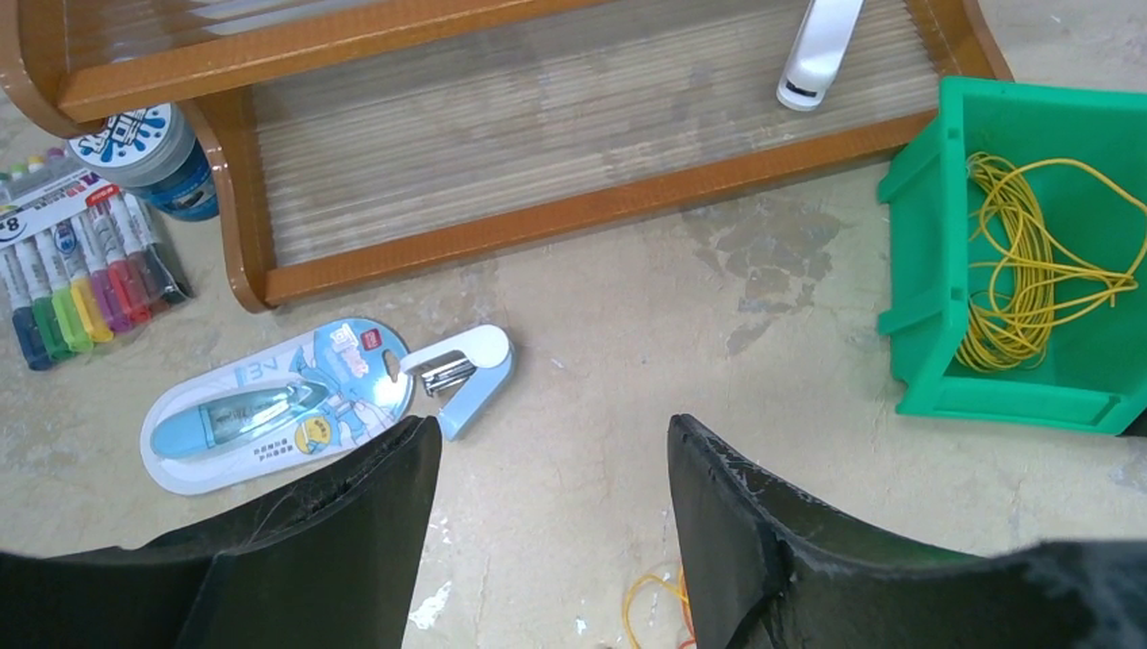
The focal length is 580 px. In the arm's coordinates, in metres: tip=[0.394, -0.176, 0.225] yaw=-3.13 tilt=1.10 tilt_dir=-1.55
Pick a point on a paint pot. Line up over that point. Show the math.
Paint pot: pixel (145, 152)
Spot straight below the gripper: (573, 465)
Error right in the picture ≈ -0.237 m
Error up in the picture ≈ 0.166 m
Picture right, in the arm's axes = (cos(yaw), sin(yaw)) = (cos(-3.13), sin(-3.13)) = (-1.000, -0.012)
Picture up, in the arm's axes = (-sin(yaw), cos(yaw)) = (0.012, -1.000)
Move = error right · picture right + error up · picture up = -0.237 · (-1.000, -0.012) + 0.166 · (0.012, -1.000) = (0.239, -0.163) m
Target = tip + move = (0.394, -0.176) + (0.239, -0.163) = (0.633, -0.339) m
Length of the move = √(0.239² + (-0.163)²) = 0.289 m
Lined up to begin with (within 0.02 m)? 0.289 ≥ 0.02, so no
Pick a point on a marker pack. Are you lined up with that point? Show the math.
Marker pack: pixel (94, 277)
Spot straight below the gripper: (573, 465)
Error right in the picture ≈ -0.303 m
Error up in the picture ≈ 0.115 m
Picture right, in the arm's axes = (cos(yaw), sin(yaw)) = (cos(-3.13), sin(-3.13)) = (-1.000, -0.012)
Picture up, in the arm's axes = (-sin(yaw), cos(yaw)) = (0.012, -1.000)
Move = error right · picture right + error up · picture up = -0.303 · (-1.000, -0.012) + 0.115 · (0.012, -1.000) = (0.304, -0.111) m
Target = tip + move = (0.394, -0.176) + (0.304, -0.111) = (0.698, -0.287) m
Length of the move = √(0.304² + (-0.111)²) = 0.324 m
Lined up (within 0.02 m)? 0.324 ≥ 0.02, so no
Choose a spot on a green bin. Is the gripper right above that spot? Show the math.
Green bin: pixel (1013, 121)
Spot straight below the gripper: (573, 465)
Error right in the picture ≈ 0.252 m
Error up in the picture ≈ 0.187 m
Picture right, in the arm's axes = (cos(yaw), sin(yaw)) = (cos(-3.13), sin(-3.13)) = (-1.000, -0.012)
Picture up, in the arm's axes = (-sin(yaw), cos(yaw)) = (0.012, -1.000)
Move = error right · picture right + error up · picture up = 0.252 · (-1.000, -0.012) + 0.187 · (0.012, -1.000) = (-0.250, -0.190) m
Target = tip + move = (0.394, -0.176) + (-0.250, -0.190) = (0.144, -0.366) m
Length of the move = √((-0.250)² + (-0.190)²) = 0.314 m
Lined up (within 0.02 m)? 0.314 ≥ 0.02, so no
